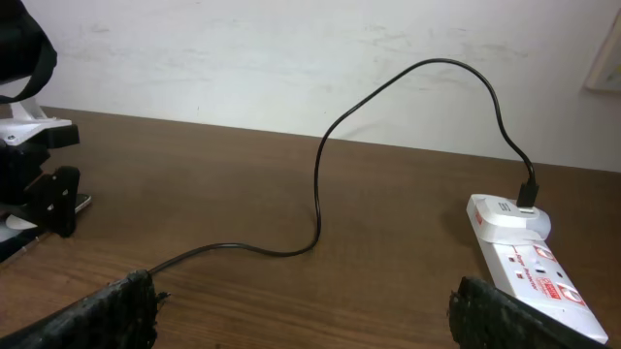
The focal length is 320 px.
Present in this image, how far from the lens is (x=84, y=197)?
40.8 cm

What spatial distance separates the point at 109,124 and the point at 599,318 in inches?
31.09

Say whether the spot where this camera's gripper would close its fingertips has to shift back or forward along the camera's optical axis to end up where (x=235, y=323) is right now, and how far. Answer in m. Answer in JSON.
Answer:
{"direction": "forward", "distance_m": 0.174}

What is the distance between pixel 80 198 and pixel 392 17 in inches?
20.82

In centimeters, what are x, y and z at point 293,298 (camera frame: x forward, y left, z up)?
(29.4, 1.3, -11.7)

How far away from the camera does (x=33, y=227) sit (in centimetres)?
35.5

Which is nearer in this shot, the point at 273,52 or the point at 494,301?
the point at 494,301

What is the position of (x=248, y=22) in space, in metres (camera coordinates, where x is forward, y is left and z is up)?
(0.552, 0.104, 0.266)

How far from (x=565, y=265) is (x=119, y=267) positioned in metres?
0.48

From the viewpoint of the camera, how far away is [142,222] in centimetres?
37.8

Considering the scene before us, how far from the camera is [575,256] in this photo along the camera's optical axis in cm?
36.2

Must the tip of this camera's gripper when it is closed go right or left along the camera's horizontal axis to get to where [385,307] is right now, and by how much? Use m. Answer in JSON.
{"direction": "right", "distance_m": 0.072}

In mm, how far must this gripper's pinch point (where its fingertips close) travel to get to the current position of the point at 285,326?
199

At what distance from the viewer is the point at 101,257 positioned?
325 millimetres

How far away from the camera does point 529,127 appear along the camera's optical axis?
1.803 ft

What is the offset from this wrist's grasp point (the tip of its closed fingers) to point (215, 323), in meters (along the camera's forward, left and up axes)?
(0.173, 0.078, -0.093)

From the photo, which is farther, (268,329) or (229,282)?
(229,282)

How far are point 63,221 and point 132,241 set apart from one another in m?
0.07

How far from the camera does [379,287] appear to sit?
310 millimetres

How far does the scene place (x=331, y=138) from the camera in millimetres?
627

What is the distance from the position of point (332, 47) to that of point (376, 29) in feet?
0.26

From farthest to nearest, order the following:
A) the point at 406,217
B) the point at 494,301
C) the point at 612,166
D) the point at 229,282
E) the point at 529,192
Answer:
the point at 612,166
the point at 406,217
the point at 529,192
the point at 229,282
the point at 494,301

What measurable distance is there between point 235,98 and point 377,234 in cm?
40.1

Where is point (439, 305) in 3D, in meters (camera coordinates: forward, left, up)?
(0.294, -0.123, -0.124)

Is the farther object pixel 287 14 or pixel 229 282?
pixel 287 14

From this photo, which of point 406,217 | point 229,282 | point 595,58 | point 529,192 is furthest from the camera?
point 595,58

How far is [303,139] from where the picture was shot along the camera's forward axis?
61.7cm
